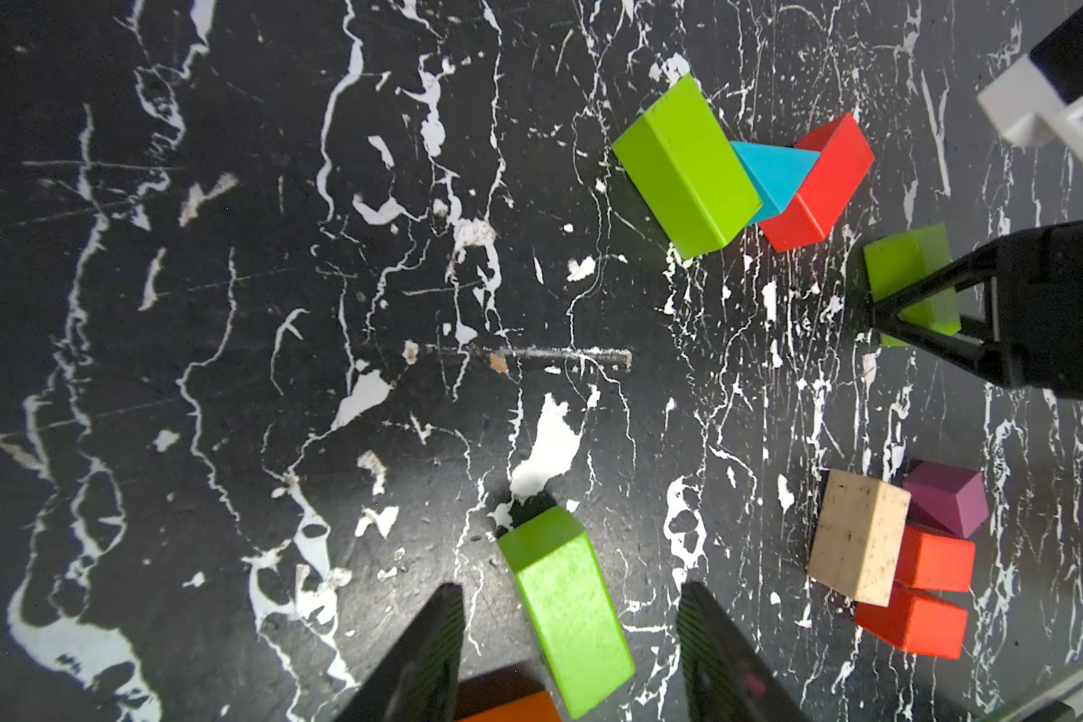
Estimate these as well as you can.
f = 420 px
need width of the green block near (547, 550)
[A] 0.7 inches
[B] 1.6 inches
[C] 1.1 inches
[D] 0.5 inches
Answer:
[C]
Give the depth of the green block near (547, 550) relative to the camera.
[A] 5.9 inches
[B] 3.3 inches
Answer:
[A]
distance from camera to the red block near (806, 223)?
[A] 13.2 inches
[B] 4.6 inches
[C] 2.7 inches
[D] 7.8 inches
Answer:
[D]
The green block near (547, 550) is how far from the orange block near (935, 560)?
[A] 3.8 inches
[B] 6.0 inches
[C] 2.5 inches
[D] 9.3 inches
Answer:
[D]
